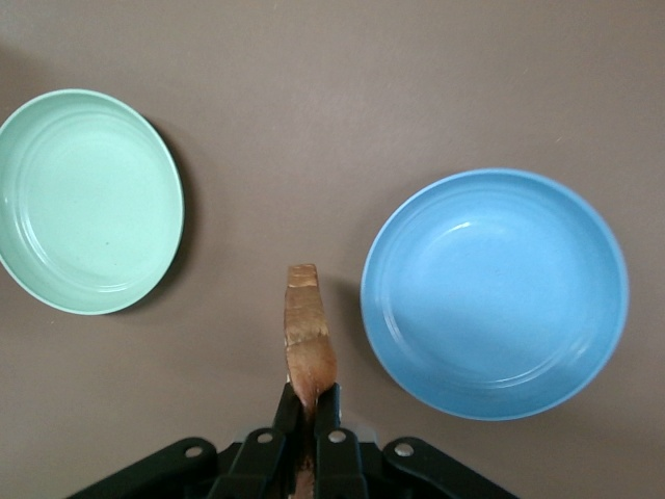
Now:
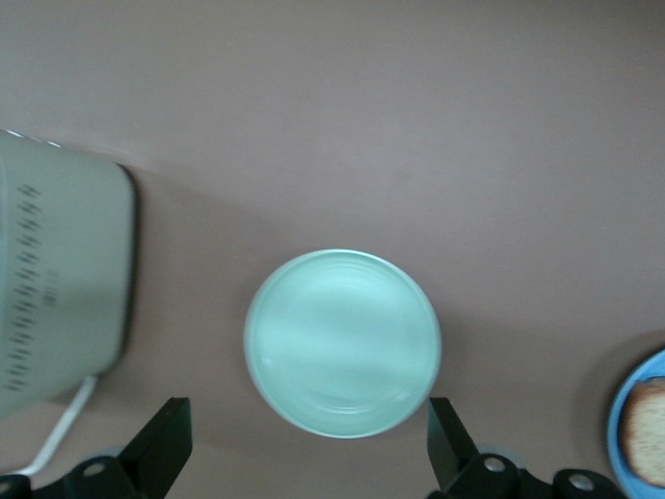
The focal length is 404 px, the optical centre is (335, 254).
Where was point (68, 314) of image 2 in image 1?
out of view
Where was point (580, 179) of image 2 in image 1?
[368, 17]
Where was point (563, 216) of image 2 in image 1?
[347, 64]
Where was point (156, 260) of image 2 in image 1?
out of view
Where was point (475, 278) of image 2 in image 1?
[245, 138]
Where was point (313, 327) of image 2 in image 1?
[70, 190]
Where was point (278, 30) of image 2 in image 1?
out of view
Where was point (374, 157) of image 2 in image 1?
out of view
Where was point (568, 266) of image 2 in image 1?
[351, 127]
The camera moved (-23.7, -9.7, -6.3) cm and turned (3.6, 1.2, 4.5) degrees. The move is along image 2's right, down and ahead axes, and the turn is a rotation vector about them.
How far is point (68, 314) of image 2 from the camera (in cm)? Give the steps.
In image 1: out of view, so can't triangulate
Estimated depth: about 37.0 cm
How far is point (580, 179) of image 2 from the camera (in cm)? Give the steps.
In image 1: (368, 17)
Lens distortion: small
With the camera's turn undone = (368, 17) rotated by (-3.6, -1.2, -4.5) degrees = (341, 49)
Shift in x = 341 - 580 = -239 px
Pixels from centre = 341 - 335 = 6 px
Depth = (focal length * move right - pixels from centre * move ahead) / shift = (404 * (-23.7) - 6 * (-6.3)) / (-239) = (-9574.8 - (-37.8)) / (-239) = -9537 / (-239) = 39.9 cm
